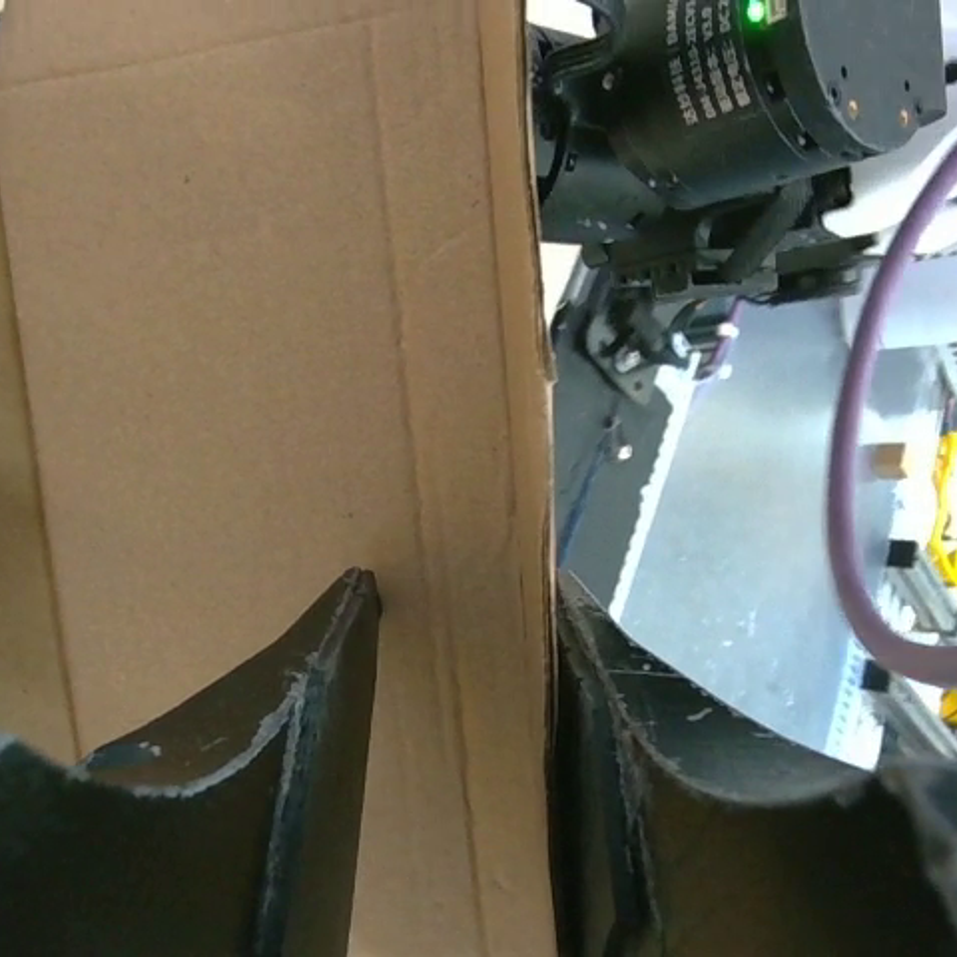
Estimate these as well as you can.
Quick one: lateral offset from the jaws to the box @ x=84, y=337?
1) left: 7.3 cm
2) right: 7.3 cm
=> 1
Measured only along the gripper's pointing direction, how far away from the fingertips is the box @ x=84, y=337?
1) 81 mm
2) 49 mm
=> 2
